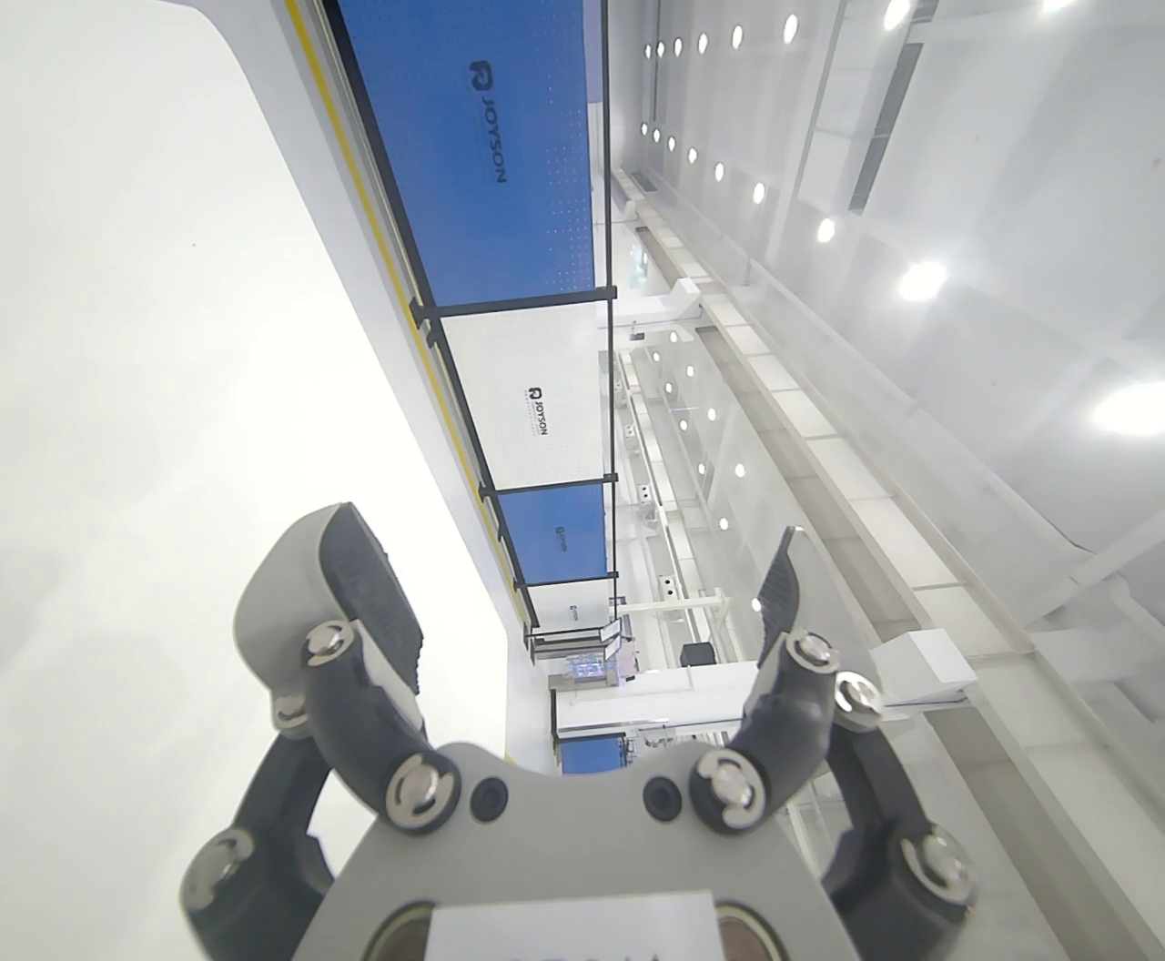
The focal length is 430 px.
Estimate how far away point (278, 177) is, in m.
0.335
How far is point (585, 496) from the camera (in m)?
3.021
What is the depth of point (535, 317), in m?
2.203
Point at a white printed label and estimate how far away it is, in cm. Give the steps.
Pixel: (649, 925)
Edge pixels: (430, 925), (716, 925)
Span in the image = 716 − 430 = 286 px
True span ≈ 3.3 cm
Depth = focal length × true span / span in the image = 430 × 3.3 / 286 = 5.0 cm
